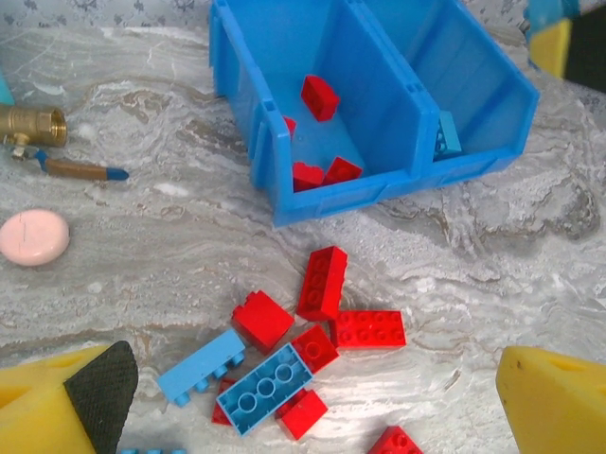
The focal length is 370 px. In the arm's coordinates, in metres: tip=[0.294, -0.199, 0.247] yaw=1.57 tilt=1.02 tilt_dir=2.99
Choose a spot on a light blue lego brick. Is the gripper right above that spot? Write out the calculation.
Light blue lego brick: at (268, 387)
Spot straight below the gripper: (246, 423)
Gap right in the picture ≈ 0.013 m
Gap up in the picture ≈ 0.023 m
Picture right, in the arm's axes = (cos(yaw), sin(yaw)) = (cos(1.57), sin(1.57)) = (0.001, 1.000)
Picture up, in the arm's axes = (-sin(yaw), cos(yaw)) = (-1.000, 0.001)
Move = gap right × picture right + gap up × picture up = 0.013 × (0.001, 1.000) + 0.023 × (-1.000, 0.001) = (-0.023, 0.013) m
Goal = tip + move = (0.294, -0.199) + (-0.023, 0.013) = (0.271, -0.186) m
Distance to move = √((-0.023)² + 0.013²) = 0.026 m
Lined up (within 0.02 m)? 0.026 ≥ 0.02, so no
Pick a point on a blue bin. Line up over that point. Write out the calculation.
Blue bin: at (401, 61)
Spot straight below the gripper: (246, 423)
Gap right in the picture ≈ 0.114 m
Gap up in the picture ≈ 0.314 m
Picture right, in the arm's axes = (cos(yaw), sin(yaw)) = (cos(1.57), sin(1.57)) = (0.001, 1.000)
Picture up, in the arm's axes = (-sin(yaw), cos(yaw)) = (-1.000, 0.001)
Move = gap right × picture right + gap up × picture up = 0.114 × (0.001, 1.000) + 0.314 × (-1.000, 0.001) = (-0.314, 0.114) m
Goal = tip + move = (0.294, -0.199) + (-0.314, 0.114) = (-0.020, -0.085) m
Distance to move = √((-0.314)² + 0.114²) = 0.334 m
Lined up before the move (within 0.02 m)? 0.334 ≥ 0.02, so no
